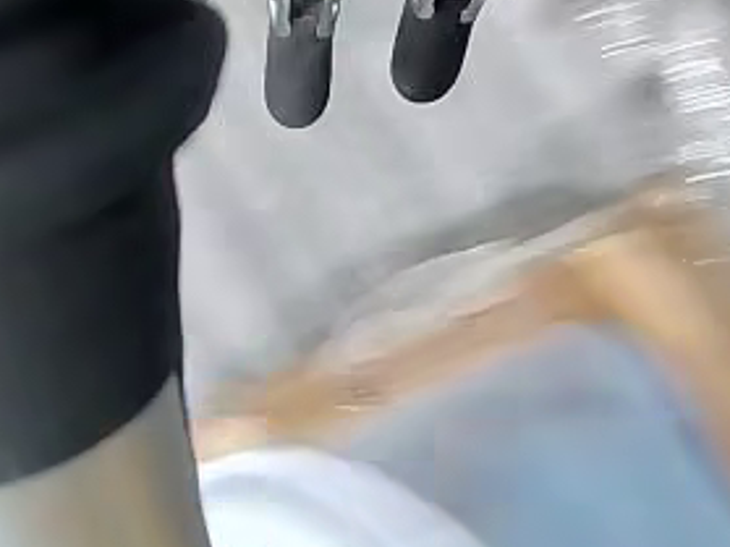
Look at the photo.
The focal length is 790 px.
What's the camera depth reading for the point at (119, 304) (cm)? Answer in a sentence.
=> The point at (119, 304) has a depth from the camera of 7.9 centimeters.
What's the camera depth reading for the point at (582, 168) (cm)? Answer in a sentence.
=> The point at (582, 168) has a depth from the camera of 56.9 centimeters.
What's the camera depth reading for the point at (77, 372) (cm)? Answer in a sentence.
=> The point at (77, 372) has a depth from the camera of 7.9 centimeters.
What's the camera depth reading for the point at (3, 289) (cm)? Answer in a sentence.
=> The point at (3, 289) has a depth from the camera of 6.9 centimeters.
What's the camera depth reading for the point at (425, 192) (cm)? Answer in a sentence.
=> The point at (425, 192) has a depth from the camera of 64.0 centimeters.
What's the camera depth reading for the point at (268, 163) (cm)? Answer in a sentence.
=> The point at (268, 163) has a depth from the camera of 71.4 centimeters.
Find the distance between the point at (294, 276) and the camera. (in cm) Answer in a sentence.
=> Along the camera's viewing axis, the point at (294, 276) is 73.7 centimeters out.
